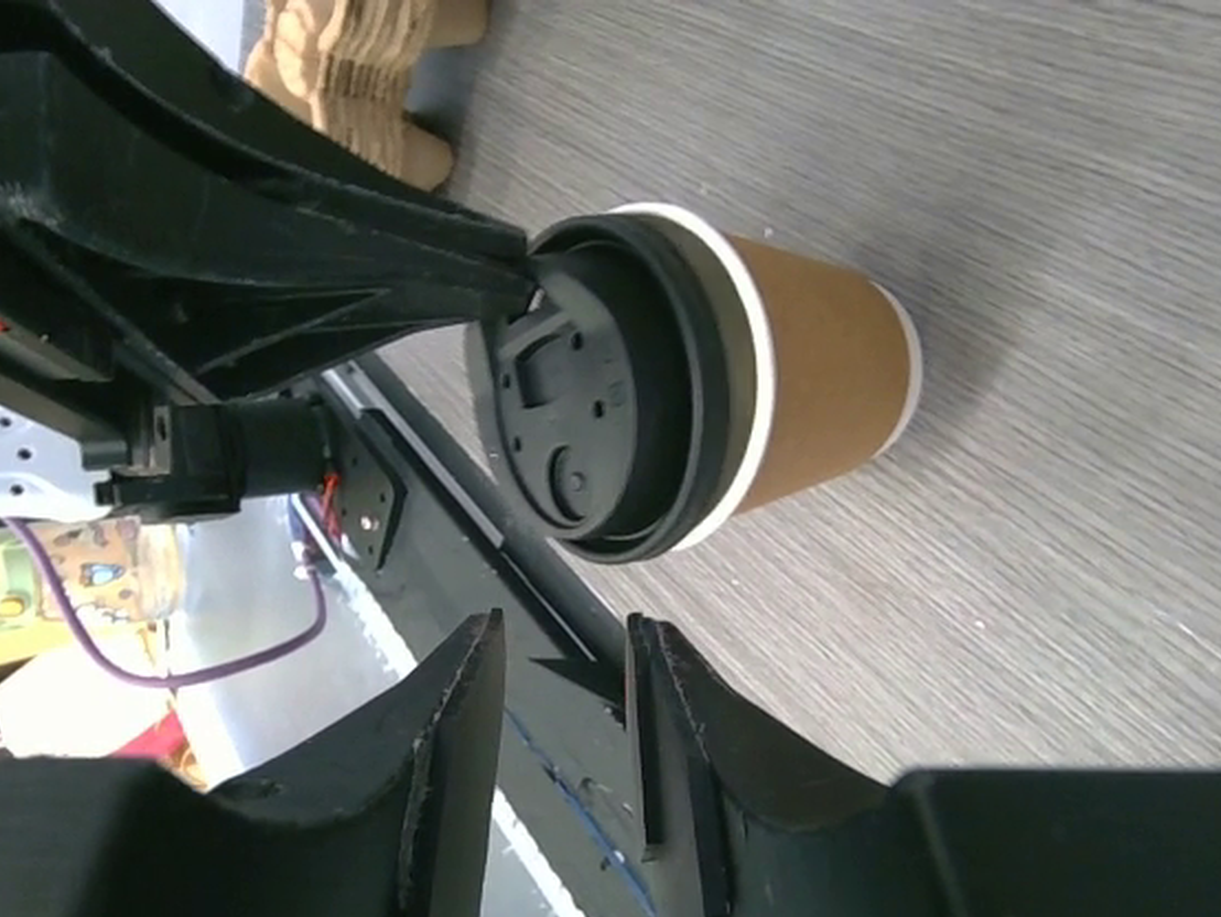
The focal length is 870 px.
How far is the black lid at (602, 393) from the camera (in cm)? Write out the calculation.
Actual size ≈ 8.4 cm
Endpoints: (571, 221), (633, 560)
Apparent size = sqrt((633 - 571)^2 + (560 - 221)^2) = 345 px
Distance = focal length * actual size / apparent size = 870 * 8.4 / 345 = 21.2 cm
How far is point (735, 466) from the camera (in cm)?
19.8
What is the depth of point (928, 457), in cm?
25.9
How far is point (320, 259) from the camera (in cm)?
16.6
